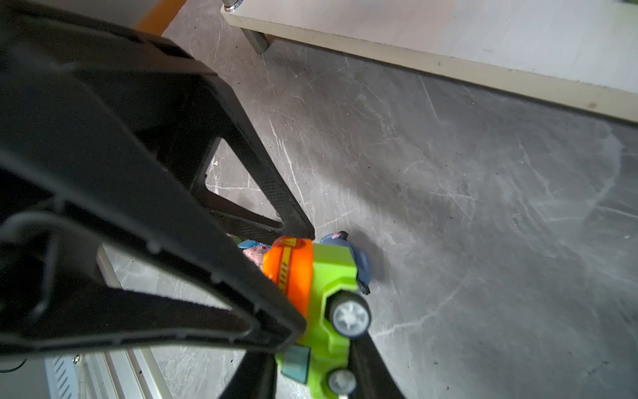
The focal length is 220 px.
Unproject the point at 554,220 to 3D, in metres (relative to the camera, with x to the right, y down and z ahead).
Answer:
(0.167, 0.018, 0.154)

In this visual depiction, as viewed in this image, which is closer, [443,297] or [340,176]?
[443,297]

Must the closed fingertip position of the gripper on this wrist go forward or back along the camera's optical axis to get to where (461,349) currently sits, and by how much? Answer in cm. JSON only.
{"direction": "forward", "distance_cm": 5.7}

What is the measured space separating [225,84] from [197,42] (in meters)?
0.440

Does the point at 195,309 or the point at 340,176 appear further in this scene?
the point at 340,176

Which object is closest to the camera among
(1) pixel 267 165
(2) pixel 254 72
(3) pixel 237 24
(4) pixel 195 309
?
(4) pixel 195 309

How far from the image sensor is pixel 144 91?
67 millimetres

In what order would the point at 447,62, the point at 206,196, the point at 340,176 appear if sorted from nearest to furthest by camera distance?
1. the point at 206,196
2. the point at 447,62
3. the point at 340,176

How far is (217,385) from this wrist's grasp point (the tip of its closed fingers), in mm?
182

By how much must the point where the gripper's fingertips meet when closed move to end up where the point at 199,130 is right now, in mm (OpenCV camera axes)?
(-47, -75, 2)

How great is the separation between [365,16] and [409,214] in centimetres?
16.3

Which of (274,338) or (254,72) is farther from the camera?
(254,72)

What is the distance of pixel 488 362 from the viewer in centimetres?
14.4

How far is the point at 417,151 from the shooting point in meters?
0.204

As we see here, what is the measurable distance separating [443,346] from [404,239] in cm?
7.2

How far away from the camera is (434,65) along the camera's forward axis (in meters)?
0.161

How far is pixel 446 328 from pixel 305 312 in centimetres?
14.2

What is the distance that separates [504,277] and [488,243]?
0.87 inches

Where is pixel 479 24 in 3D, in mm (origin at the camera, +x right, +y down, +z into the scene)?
(112, -105, 149)

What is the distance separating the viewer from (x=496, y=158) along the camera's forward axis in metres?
0.179

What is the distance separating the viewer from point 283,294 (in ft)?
0.210

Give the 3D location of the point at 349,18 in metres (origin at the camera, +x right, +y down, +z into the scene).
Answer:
(0.034, -0.145, 0.199)

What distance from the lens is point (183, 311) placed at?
2.53 inches

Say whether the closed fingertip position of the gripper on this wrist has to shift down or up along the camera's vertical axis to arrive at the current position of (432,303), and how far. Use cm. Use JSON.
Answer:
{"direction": "down", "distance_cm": 2.6}

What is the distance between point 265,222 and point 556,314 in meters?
0.187

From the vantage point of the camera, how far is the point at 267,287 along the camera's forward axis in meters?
0.060

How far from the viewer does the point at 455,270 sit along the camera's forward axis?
0.545 feet
